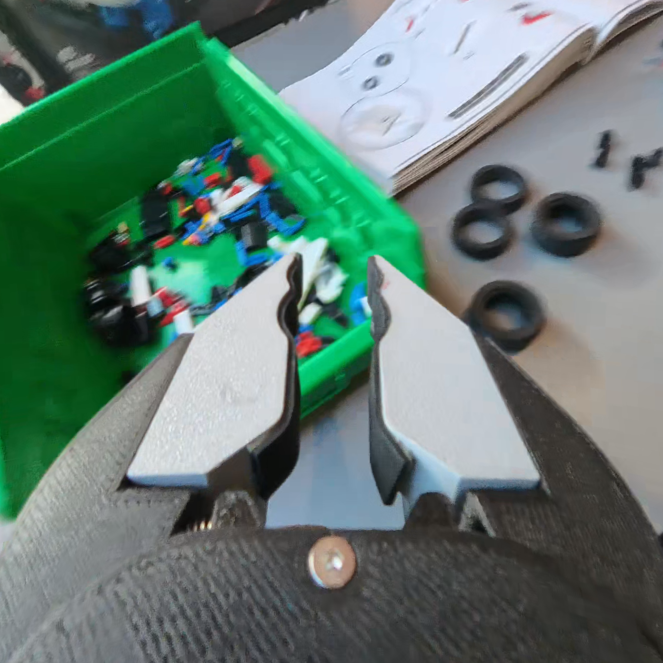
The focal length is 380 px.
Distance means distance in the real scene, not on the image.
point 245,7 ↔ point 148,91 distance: 0.271 m
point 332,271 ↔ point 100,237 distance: 0.229 m
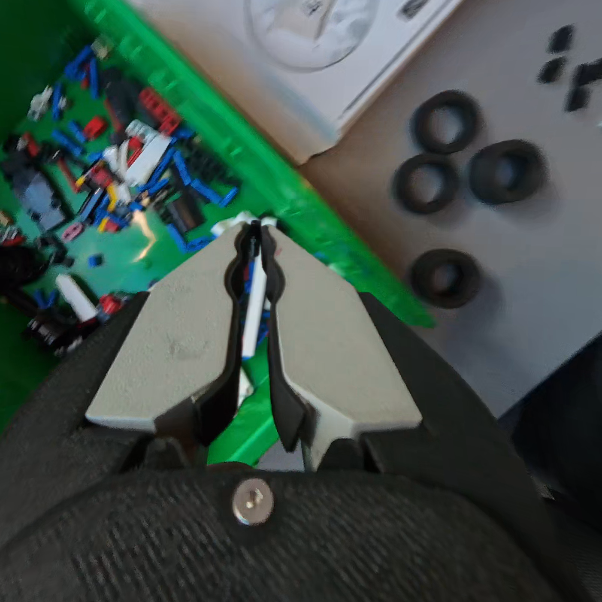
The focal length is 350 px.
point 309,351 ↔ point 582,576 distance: 0.442 m
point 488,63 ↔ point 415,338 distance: 0.268 m
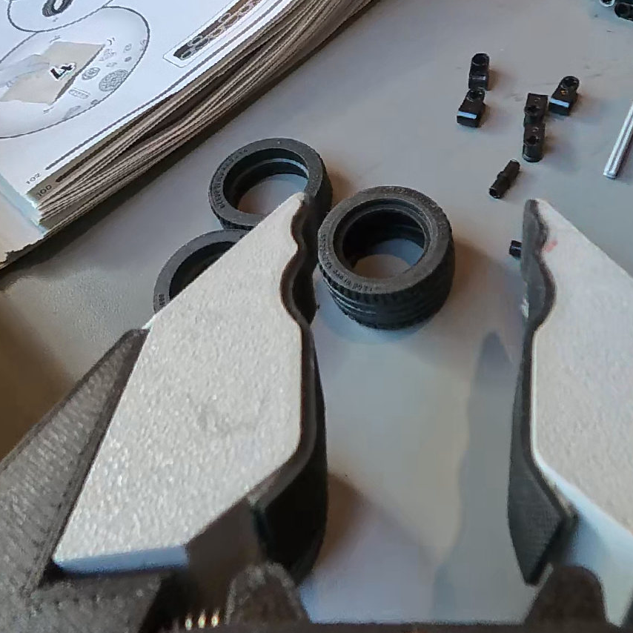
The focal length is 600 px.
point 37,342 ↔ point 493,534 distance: 0.162 m
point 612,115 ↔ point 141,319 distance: 0.190 m
